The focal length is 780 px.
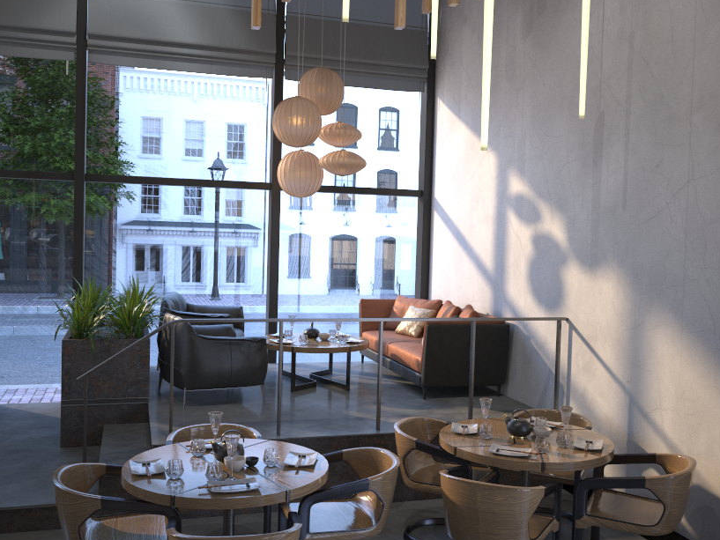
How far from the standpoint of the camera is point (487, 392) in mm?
7512

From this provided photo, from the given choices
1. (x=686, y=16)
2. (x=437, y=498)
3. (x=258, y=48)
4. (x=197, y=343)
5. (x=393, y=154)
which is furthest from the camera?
(x=393, y=154)

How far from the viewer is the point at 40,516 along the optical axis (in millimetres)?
5244

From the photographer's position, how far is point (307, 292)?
26492 mm

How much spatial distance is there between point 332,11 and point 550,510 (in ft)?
19.4

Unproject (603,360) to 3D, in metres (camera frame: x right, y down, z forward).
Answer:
(1.84, 0.68, 5.86)

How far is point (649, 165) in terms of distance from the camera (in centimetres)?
536

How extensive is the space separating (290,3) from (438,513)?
579 cm

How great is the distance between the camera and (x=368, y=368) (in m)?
8.68

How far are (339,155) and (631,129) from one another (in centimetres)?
288

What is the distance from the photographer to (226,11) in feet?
28.0

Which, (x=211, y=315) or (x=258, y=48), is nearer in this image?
(x=211, y=315)

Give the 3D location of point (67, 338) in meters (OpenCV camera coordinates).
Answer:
(-2.44, 0.57, 6.60)

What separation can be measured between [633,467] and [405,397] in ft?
7.45

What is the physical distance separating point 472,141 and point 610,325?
306cm

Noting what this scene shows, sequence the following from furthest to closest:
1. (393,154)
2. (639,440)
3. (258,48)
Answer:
(393,154), (258,48), (639,440)

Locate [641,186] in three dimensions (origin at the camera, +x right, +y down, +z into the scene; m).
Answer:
(1.98, -0.59, 5.44)

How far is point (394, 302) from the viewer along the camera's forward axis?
9.12 m

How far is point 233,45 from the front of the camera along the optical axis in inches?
335

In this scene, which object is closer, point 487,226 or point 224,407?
point 224,407

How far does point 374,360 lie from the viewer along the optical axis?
848 centimetres

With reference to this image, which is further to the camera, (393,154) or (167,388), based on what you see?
(393,154)

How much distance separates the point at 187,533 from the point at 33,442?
86.2 inches
